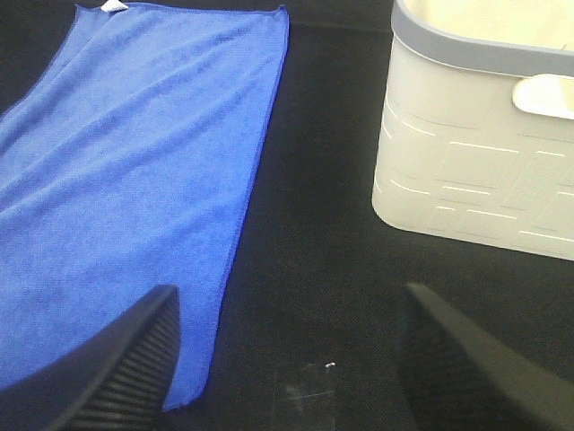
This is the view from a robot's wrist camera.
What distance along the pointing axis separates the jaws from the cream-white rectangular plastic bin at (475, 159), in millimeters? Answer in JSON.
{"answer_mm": 216}
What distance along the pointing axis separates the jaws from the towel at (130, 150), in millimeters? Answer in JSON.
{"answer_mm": 371}
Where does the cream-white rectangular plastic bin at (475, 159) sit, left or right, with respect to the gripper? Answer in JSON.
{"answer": "right"}
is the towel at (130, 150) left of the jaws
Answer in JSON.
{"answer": true}
